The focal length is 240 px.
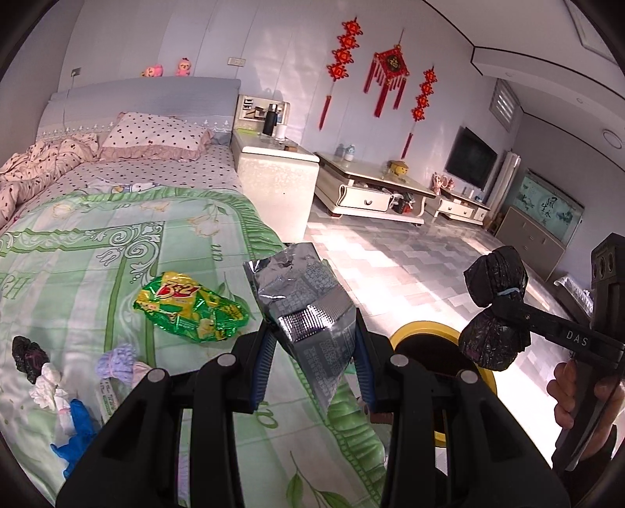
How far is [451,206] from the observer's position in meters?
3.375

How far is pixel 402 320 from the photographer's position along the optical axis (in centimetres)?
125.9

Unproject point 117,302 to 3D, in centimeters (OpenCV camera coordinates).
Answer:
(-37.0, 9.2, 33.4)

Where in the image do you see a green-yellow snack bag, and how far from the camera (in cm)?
(191, 308), 33.2 cm

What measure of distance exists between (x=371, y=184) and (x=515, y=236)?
11.415 ft

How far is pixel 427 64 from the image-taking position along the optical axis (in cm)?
208.9

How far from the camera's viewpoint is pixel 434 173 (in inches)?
127.41

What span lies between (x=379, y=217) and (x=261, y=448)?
7.683ft

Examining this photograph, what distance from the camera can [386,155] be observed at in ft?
9.062

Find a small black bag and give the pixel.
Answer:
(27, 358)

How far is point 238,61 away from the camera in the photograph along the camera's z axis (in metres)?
1.580

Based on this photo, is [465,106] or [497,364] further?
[465,106]

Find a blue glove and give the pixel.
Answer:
(81,435)

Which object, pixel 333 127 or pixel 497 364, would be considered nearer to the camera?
pixel 497 364

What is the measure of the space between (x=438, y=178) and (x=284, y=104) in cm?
262.9

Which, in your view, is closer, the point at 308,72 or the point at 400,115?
the point at 308,72

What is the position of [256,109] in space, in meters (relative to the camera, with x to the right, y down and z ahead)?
(-0.496, -1.244, 1.757)

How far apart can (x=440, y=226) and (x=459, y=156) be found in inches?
52.26

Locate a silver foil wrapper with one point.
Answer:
(308, 308)

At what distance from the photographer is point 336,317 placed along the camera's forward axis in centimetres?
10.0

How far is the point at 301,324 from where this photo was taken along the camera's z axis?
0.296 ft
